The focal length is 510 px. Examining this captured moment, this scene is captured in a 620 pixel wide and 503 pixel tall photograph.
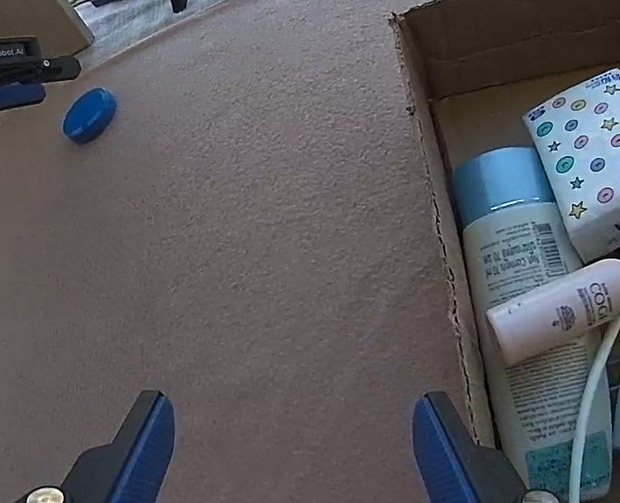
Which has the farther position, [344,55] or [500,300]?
[344,55]

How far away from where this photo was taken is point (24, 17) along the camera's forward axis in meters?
0.419

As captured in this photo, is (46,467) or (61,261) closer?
(46,467)

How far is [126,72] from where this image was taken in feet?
1.318

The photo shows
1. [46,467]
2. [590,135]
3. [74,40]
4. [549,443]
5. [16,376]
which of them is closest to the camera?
[549,443]

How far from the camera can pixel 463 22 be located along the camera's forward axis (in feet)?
0.728

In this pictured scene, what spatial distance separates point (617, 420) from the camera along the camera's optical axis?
15.5 cm

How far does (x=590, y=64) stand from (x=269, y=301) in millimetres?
217

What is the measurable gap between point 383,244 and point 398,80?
0.107m

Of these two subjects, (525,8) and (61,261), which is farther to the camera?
(61,261)

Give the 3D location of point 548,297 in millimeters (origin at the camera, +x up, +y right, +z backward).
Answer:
(-15, 79, -155)

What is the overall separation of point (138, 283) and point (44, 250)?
0.109 metres

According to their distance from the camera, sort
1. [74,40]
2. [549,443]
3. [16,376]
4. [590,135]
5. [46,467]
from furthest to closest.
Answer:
1. [74,40]
2. [16,376]
3. [46,467]
4. [590,135]
5. [549,443]

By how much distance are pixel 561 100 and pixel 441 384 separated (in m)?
0.136

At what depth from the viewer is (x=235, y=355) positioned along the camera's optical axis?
0.252 m

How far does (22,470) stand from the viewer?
272 millimetres

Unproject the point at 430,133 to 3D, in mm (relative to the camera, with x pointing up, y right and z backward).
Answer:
(51, 52, -212)

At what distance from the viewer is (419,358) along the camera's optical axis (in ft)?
0.714

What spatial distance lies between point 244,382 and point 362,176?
0.402 feet

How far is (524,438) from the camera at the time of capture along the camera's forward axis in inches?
6.34

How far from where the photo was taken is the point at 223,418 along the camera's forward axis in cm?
23.9

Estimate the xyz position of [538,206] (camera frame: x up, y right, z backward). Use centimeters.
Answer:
(1.8, 9.0, -18.7)

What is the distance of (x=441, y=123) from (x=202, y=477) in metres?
0.217
